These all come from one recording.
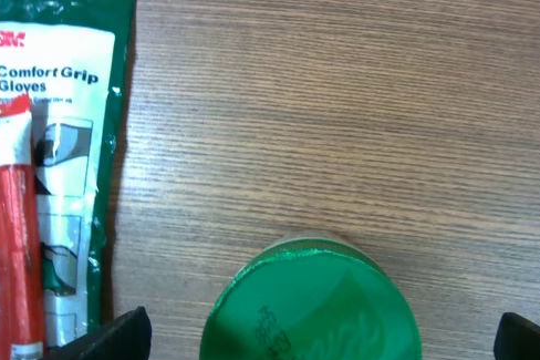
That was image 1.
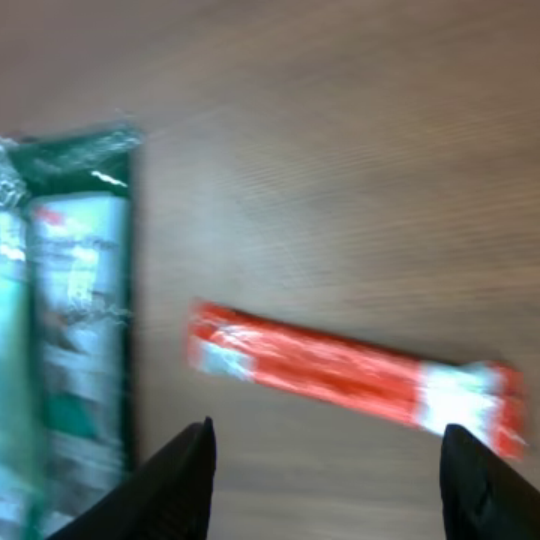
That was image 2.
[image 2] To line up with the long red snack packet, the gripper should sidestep right.
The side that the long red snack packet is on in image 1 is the left.
